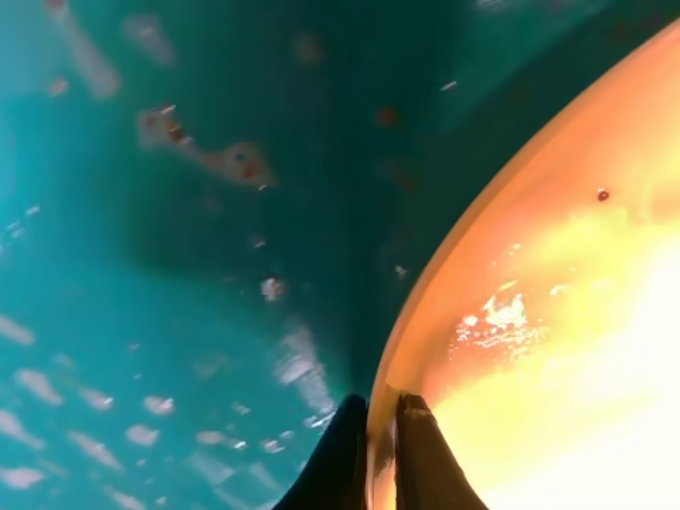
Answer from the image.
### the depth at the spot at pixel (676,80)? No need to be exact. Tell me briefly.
The spot at pixel (676,80) lies at roughly 6 cm from the camera.

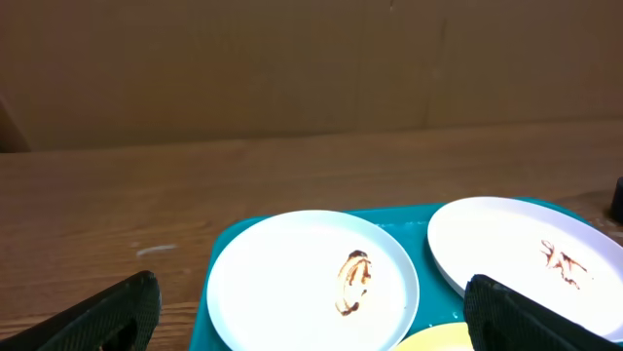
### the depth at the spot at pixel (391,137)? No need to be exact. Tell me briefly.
The spot at pixel (391,137) lies at roughly 61 cm from the camera.

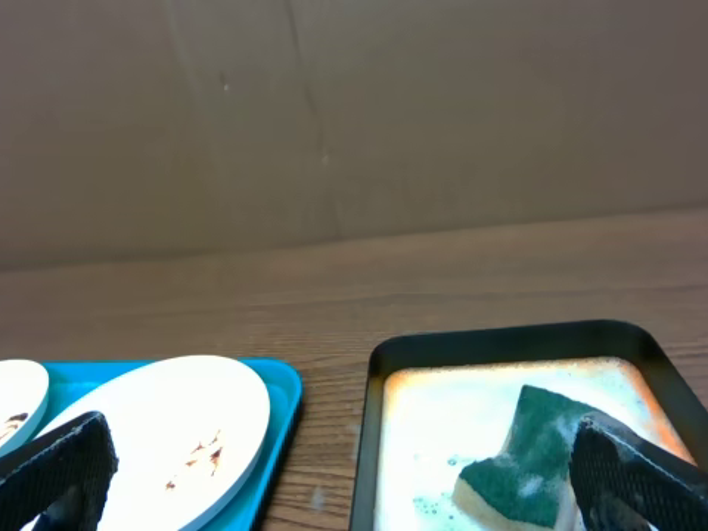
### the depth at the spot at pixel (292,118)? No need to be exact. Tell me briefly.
The spot at pixel (292,118) lies at roughly 59 cm from the camera.

